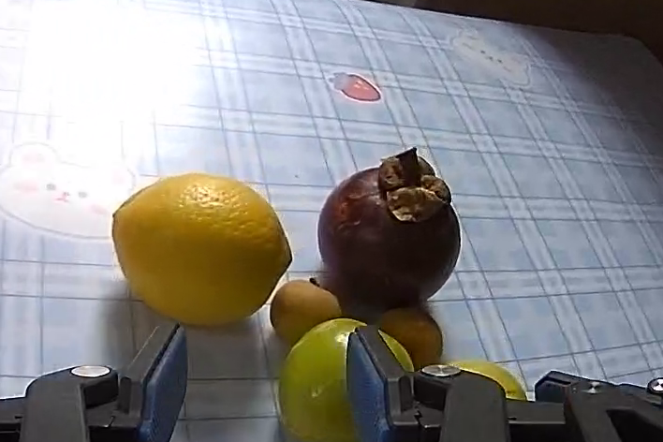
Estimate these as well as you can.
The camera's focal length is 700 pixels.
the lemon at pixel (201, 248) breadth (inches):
2.3
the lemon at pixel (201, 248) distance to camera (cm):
23.2
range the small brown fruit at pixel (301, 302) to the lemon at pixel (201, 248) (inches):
2.0
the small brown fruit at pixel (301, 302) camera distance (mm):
260
